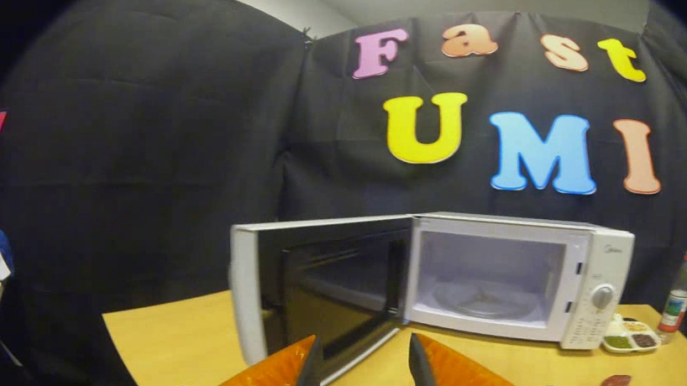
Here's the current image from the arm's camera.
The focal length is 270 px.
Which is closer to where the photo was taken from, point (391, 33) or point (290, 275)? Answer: Point (290, 275).
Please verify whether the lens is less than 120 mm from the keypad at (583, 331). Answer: No.
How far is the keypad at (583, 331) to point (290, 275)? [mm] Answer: ~440 mm.
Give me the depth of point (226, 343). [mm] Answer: ~373 mm.
